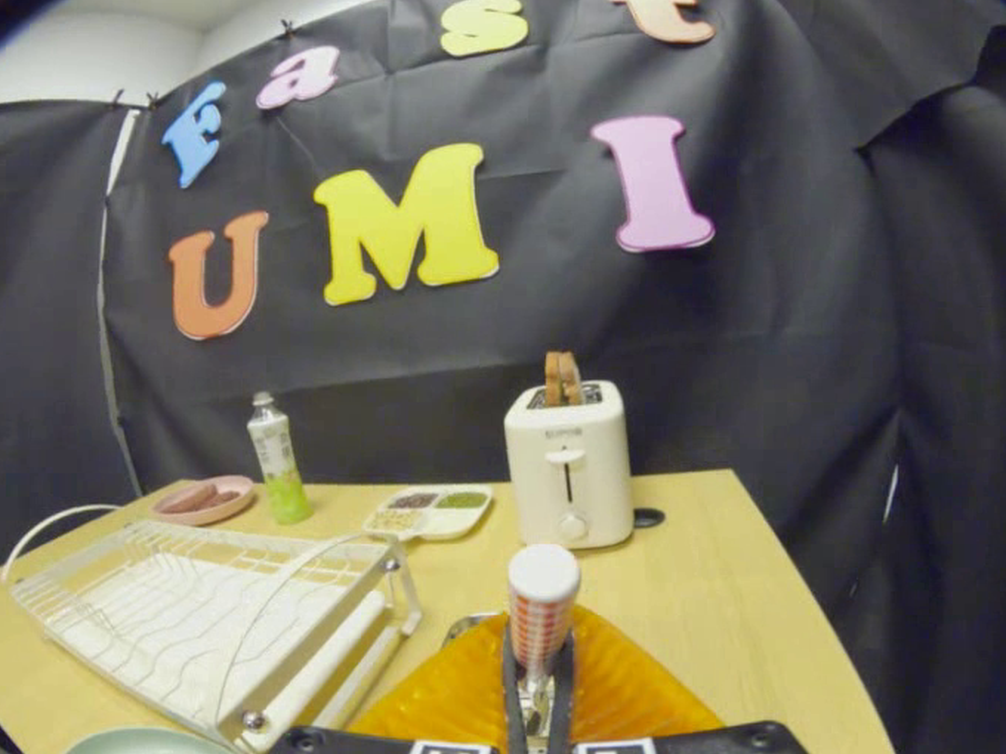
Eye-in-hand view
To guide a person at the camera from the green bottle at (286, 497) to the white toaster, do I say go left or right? right
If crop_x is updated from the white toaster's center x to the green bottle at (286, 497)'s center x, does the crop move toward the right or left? left
